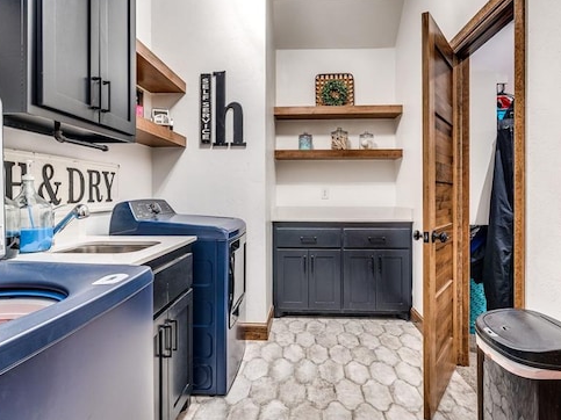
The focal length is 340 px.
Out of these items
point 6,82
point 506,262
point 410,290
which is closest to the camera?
point 6,82

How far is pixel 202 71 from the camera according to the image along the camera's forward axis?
2642 mm

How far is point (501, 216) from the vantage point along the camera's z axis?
2.69 m

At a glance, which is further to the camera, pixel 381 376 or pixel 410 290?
pixel 410 290

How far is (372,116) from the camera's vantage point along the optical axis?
3403 millimetres

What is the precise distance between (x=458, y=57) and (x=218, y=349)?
2348 mm

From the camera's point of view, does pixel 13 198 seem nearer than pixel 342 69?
Yes

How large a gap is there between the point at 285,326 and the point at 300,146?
5.79 ft

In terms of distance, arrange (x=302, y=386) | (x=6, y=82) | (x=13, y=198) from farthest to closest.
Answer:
1. (x=302, y=386)
2. (x=13, y=198)
3. (x=6, y=82)

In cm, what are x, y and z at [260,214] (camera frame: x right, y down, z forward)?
(-15, 3, 266)

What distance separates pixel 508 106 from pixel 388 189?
1271mm

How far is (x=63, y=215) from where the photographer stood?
171 centimetres

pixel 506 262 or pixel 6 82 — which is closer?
pixel 6 82

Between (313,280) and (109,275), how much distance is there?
94.0 inches

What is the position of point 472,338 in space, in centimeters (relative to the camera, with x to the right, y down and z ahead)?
(147, 98, 266)

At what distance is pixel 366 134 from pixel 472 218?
1284mm

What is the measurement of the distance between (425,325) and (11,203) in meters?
1.94

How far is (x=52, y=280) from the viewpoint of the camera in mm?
884

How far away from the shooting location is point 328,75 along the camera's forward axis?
11.7ft

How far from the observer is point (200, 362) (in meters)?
1.95

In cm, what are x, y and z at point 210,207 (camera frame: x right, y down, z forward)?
(-54, -3, 267)

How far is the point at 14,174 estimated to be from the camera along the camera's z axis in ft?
4.71

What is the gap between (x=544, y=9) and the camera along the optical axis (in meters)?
1.39
